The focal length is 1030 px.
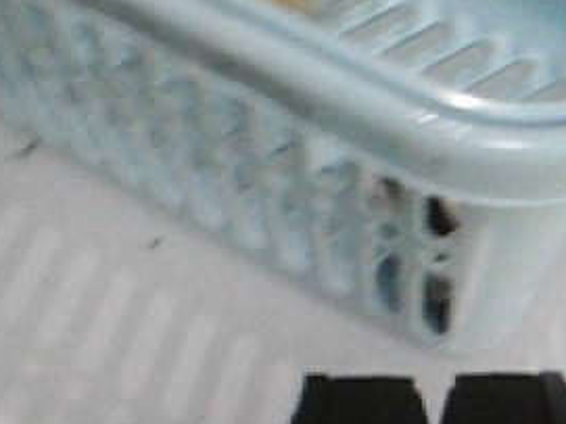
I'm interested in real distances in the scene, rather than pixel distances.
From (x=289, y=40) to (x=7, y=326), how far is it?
8.76 inches

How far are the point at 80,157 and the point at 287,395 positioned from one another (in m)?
0.131

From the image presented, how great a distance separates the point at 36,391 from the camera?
1.319 ft

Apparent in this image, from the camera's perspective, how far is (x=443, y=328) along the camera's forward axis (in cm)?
37.3

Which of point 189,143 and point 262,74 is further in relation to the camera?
point 189,143

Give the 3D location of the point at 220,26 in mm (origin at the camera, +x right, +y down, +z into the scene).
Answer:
(-15, -44, 243)

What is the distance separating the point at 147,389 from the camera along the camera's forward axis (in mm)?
399

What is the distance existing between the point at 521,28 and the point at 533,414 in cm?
38.6

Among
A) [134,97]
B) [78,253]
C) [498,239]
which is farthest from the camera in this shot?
[78,253]

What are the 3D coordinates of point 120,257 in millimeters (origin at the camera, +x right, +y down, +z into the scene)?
(-65, 18, 429)

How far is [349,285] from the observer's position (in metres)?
0.382

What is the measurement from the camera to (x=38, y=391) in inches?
15.83

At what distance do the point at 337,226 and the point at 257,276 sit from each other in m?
0.076

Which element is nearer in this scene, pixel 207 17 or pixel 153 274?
pixel 207 17

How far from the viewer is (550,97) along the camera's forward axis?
1.472 feet

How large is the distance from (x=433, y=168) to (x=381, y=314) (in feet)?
0.529

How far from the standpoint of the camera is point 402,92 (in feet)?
0.754

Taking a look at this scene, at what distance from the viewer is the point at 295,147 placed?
305 mm

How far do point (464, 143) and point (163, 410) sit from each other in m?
0.212

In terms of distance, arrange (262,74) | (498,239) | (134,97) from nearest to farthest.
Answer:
(262,74) → (498,239) → (134,97)

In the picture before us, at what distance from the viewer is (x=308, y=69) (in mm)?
235

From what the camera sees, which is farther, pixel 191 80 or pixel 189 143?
pixel 189 143

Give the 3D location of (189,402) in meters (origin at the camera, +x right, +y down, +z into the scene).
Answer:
(-0.034, 0.071, 0.395)
